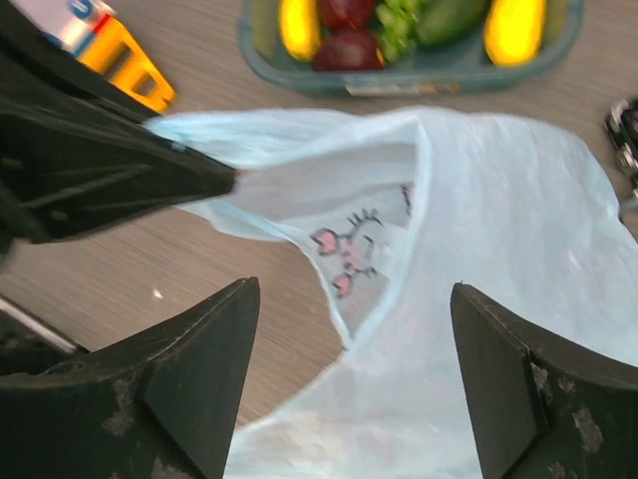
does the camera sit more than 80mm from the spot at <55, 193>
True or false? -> True
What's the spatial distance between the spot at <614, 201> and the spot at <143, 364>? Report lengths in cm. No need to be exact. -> 47cm
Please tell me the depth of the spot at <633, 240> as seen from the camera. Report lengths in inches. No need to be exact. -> 15in
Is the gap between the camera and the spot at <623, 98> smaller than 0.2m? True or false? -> False
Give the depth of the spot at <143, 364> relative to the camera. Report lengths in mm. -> 81mm
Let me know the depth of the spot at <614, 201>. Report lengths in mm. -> 405mm
